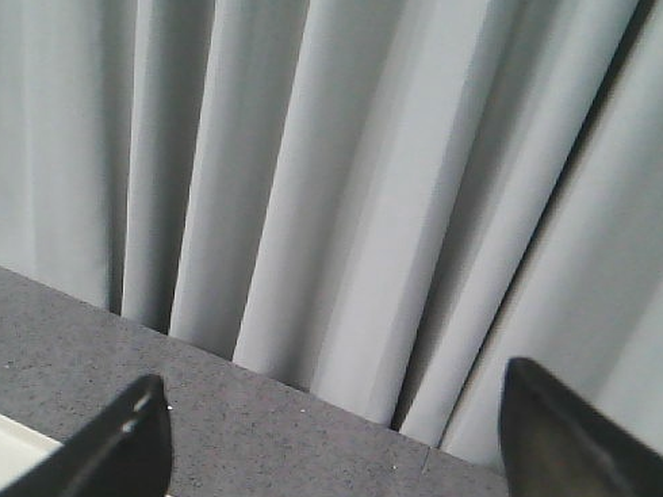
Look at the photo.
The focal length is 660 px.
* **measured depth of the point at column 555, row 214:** 22.7in
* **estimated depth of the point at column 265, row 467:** 23.9in
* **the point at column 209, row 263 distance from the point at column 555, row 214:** 14.5in
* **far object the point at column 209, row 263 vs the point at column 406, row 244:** the point at column 209, row 263
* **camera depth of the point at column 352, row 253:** 26.2in
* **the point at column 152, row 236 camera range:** 29.3in
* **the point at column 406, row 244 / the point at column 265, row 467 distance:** 9.4in
